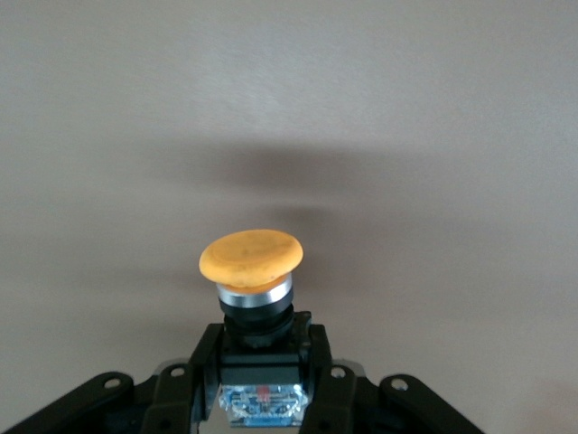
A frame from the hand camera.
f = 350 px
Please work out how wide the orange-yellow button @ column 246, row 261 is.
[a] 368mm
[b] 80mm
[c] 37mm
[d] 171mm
[c]
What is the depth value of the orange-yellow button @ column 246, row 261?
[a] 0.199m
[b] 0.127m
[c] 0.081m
[b]
